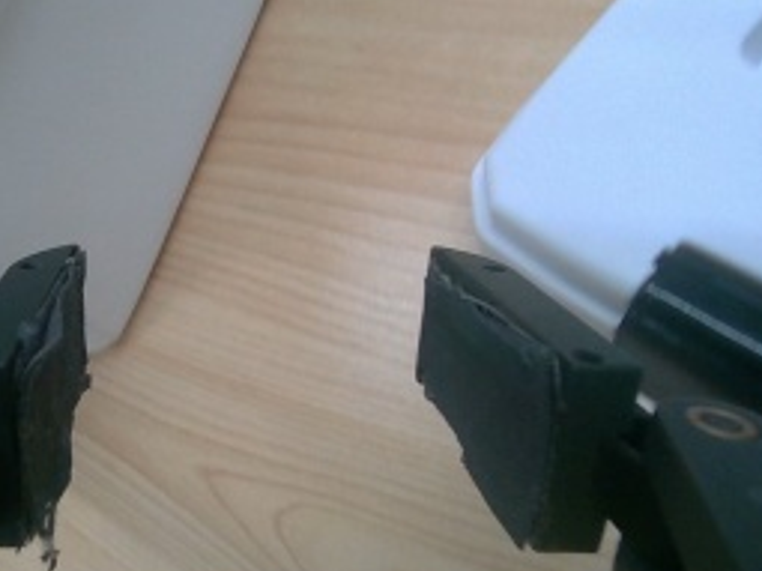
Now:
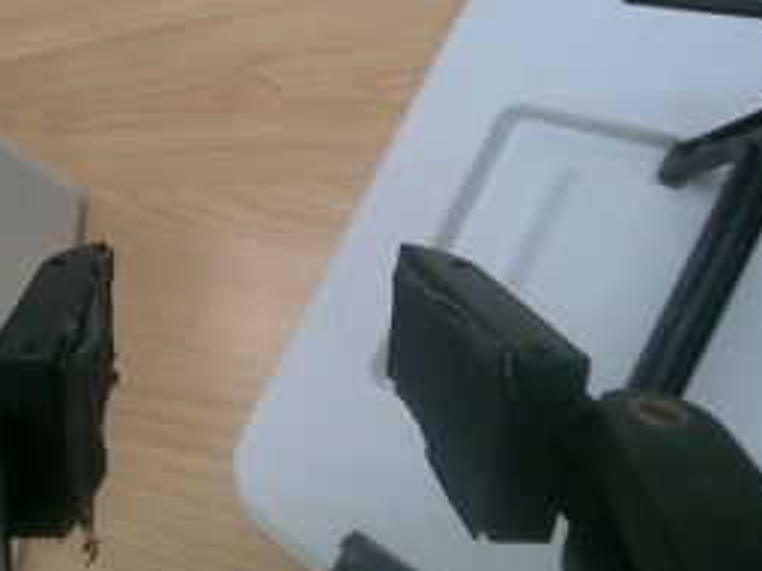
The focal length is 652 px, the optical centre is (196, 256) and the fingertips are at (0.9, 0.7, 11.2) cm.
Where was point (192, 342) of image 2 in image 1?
[417, 71]
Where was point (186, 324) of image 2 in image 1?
[412, 51]
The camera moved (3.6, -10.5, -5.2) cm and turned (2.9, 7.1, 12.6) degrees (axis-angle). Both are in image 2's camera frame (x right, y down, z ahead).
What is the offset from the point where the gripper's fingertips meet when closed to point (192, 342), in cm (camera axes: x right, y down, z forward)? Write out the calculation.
Same point in image 1: (417, 71)
Lens distortion: small
Corrected for the turn = (417, 71) rotated by (-2.9, -7.1, -12.6) degrees = (289, 78)
Shift in y = 78 - 342 = -264 px
Pixels from centre = 78 - 256 = -178 px
Depth = (focal length × move down - pixels from centre × move ahead) / shift = (652 × (-10.5) - (-178) × (-5.2)) / (-264) = (-6846 - 925.6) / (-264) = -7771.6 / (-264) = 29.4 cm
Right of the camera = (x - centre x) × depth / focal length = (192 - 196) × 29.4 / 652 = -0.2 cm
Down from the camera = (y - centre y) × depth / focal length = (342 - 256) × 29.4 / 652 = 3.9 cm
From the fingertips = (right, down, depth) - fingertips = (-0.2, 3.9, 29.4) - (0.9, 0.7, 11.2) = (-1.1, 3.2, 18.2) cm
Between the fingers? no
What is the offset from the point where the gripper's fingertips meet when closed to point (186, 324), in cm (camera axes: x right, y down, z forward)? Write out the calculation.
Same point in image 1: (412, 51)
Lens distortion: small
Corrected for the turn = (412, 51) rotated by (-2.9, -7.1, -12.6) degrees = (280, 60)
Shift in y = 60 - 324 = -264 px
Pixels from centre = 60 - 256 = -196 px
Depth = (focal length × move down - pixels from centre × move ahead) / shift = (652 × (-10.5) - (-196) × (-5.2)) / (-264) = (-6846 - 1019.2) / (-264) = -7865.2 / (-264) = 29.8 cm
Right of the camera = (x - centre x) × depth / focal length = (186 - 196) × 29.8 / 652 = -0.5 cm
Down from the camera = (y - centre y) × depth / focal length = (324 - 256) × 29.8 / 652 = 3.1 cm
From the fingertips = (right, down, depth) - fingertips = (-0.5, 3.1, 29.8) - (0.9, 0.7, 11.2) = (-1.4, 2.4, 18.6) cm
Between the fingers? no
